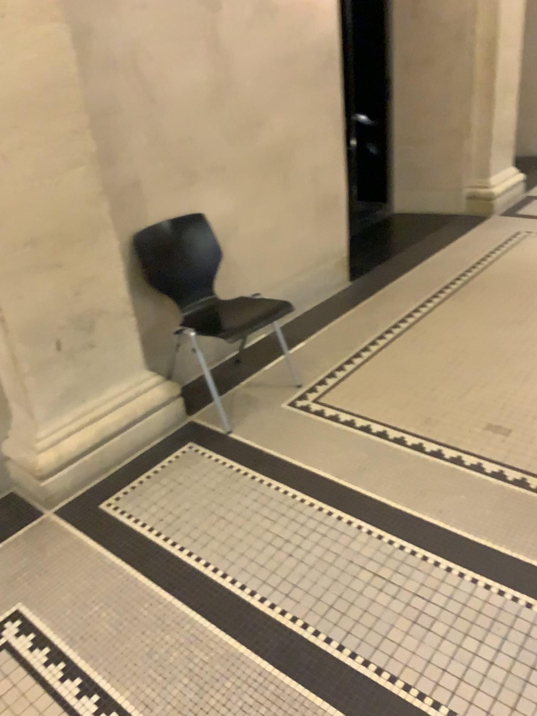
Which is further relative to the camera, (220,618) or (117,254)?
(117,254)

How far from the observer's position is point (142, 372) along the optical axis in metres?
2.59

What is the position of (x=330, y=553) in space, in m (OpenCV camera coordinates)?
(0.20, 0.64, 1.94)

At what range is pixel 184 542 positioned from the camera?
2.04 meters

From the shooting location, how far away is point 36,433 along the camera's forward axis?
2.23m

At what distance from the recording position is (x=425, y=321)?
3369 millimetres

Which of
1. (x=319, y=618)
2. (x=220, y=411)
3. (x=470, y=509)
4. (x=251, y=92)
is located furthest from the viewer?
(x=251, y=92)

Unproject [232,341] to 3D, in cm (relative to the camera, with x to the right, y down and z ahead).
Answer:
(-16, -6, 249)

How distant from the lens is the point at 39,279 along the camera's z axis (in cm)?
212

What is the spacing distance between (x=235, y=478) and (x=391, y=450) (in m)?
0.63

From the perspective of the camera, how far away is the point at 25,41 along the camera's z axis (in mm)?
1902

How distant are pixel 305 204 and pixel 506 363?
1.44 metres

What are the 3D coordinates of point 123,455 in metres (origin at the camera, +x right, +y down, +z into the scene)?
(-0.61, 0.41, 2.48)

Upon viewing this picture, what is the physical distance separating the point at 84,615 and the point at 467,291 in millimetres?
2851

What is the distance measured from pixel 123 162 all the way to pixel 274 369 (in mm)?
1222

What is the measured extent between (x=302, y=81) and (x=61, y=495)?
7.93 ft

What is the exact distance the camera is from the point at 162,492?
229 centimetres

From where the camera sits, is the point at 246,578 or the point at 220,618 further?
the point at 246,578

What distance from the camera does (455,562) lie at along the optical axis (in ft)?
6.06

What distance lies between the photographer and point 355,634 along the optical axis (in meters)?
1.66

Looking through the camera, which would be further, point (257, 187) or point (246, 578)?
point (257, 187)

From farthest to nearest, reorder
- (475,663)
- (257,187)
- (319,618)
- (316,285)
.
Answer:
(316,285)
(257,187)
(319,618)
(475,663)

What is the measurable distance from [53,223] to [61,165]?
20cm
